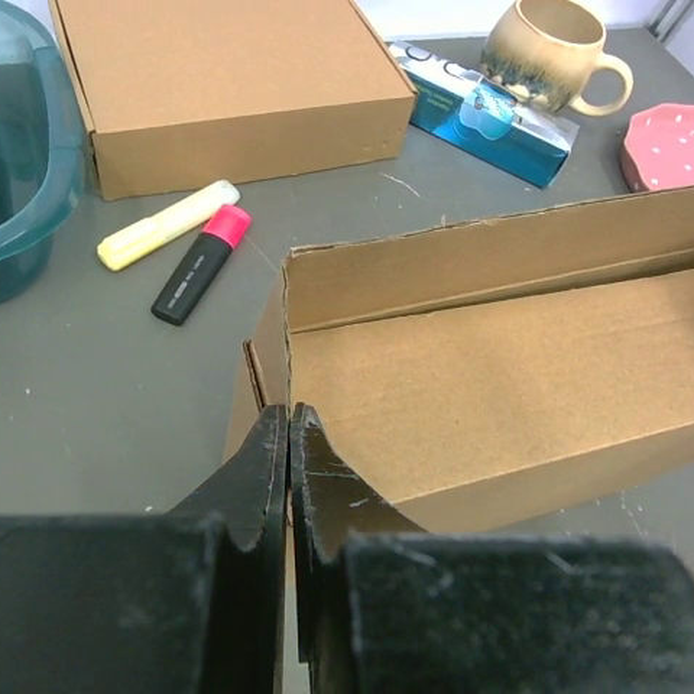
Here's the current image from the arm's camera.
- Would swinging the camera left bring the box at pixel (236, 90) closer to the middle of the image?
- yes
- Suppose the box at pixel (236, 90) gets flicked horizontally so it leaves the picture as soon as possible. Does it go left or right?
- left
